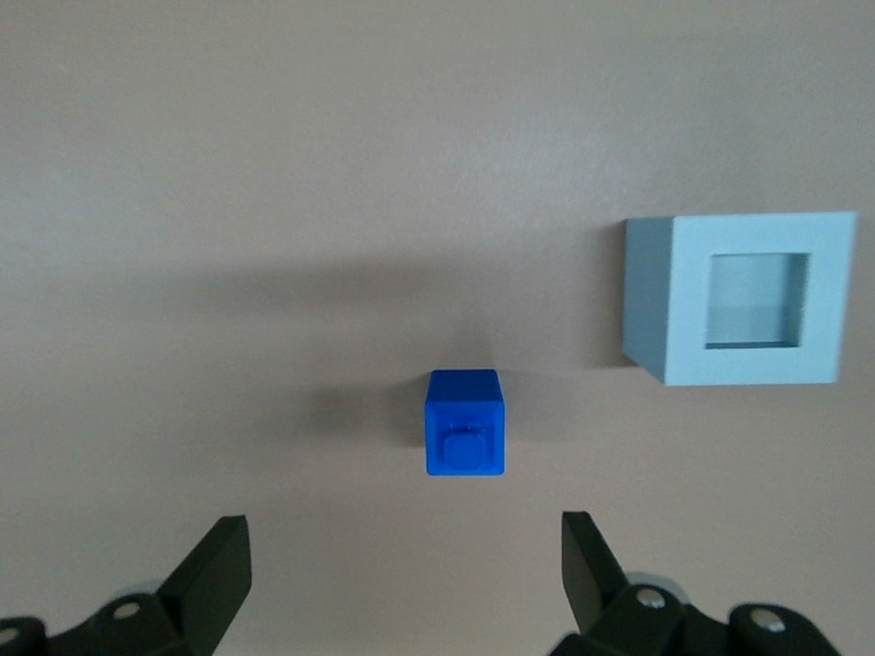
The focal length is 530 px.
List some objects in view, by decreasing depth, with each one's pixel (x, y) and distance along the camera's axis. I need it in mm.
- blue block: [464, 409]; 295 mm
- blue block: [732, 298]; 280 mm

